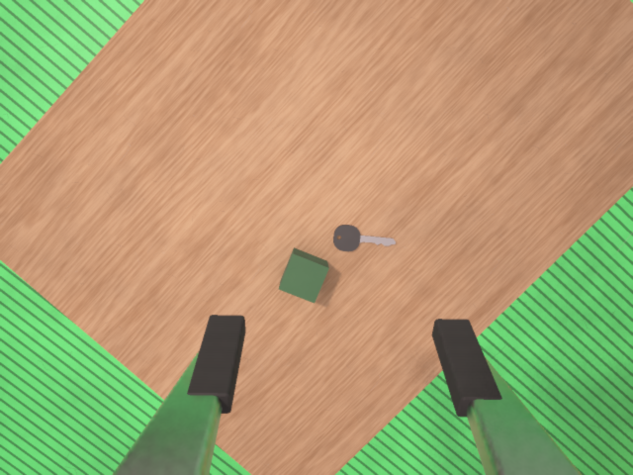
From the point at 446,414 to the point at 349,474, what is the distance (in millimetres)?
113

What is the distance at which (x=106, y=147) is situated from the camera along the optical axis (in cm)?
41.8

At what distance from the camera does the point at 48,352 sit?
0.442m

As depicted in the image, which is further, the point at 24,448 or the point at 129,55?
the point at 24,448

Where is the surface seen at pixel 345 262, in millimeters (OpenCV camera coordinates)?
(27, 23, 438)

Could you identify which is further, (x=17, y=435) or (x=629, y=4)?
(x=17, y=435)

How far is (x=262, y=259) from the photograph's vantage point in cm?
43.5

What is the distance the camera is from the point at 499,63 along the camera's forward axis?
417mm

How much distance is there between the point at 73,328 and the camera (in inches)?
17.31

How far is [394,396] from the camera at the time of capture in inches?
18.00

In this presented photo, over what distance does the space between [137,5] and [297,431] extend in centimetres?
41.5

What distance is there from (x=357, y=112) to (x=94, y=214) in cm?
25.4

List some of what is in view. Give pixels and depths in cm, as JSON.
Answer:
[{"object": "key", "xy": [355, 238], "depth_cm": 43.1}, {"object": "cube", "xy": [304, 275], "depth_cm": 40.4}]

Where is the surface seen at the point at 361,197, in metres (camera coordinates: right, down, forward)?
(0.041, -0.037, 0.430)

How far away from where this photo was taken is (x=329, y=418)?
45.8 centimetres

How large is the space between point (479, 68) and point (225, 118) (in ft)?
0.753

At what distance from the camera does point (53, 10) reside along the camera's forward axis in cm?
40.1

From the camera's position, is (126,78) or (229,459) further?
(229,459)
